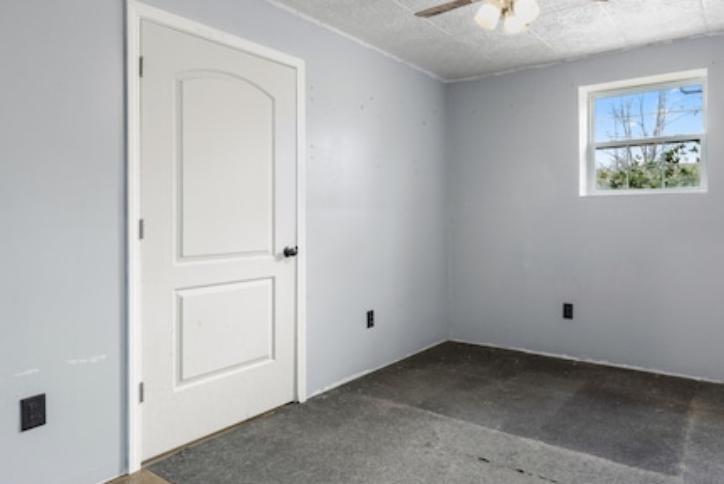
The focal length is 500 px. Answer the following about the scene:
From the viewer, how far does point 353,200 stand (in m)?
3.56

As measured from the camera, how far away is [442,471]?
7.49 feet

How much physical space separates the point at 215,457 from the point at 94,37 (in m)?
1.97

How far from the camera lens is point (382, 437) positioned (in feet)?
8.68

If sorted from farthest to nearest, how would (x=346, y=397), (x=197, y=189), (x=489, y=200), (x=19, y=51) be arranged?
(x=489, y=200), (x=346, y=397), (x=197, y=189), (x=19, y=51)

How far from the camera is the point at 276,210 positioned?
302 cm

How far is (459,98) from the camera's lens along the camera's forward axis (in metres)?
4.36

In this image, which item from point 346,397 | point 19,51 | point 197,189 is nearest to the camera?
point 19,51

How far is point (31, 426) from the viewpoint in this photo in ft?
7.07

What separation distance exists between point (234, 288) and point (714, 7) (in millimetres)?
3216

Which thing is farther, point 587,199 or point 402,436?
point 587,199

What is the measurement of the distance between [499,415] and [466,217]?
1.96m

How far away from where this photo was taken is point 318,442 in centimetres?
262

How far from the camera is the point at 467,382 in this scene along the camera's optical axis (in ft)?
11.2

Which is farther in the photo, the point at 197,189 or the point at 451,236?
the point at 451,236

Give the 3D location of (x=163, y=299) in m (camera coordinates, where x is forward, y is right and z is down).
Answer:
(2.55, -0.93, 0.27)

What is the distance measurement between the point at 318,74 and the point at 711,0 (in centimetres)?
239

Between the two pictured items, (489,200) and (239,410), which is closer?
(239,410)

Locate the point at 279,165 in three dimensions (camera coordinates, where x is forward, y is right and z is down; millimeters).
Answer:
(3015, -467, -456)

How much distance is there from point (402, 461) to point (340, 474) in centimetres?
30

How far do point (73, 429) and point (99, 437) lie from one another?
0.12m

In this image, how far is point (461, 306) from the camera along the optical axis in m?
4.46

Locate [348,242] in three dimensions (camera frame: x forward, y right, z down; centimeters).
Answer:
(353, -7, 0)
